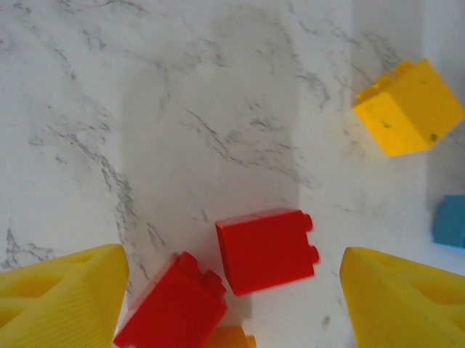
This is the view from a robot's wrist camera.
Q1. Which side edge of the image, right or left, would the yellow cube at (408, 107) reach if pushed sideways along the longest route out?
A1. Left.

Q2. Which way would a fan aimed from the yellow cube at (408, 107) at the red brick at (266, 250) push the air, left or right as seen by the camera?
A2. Left.

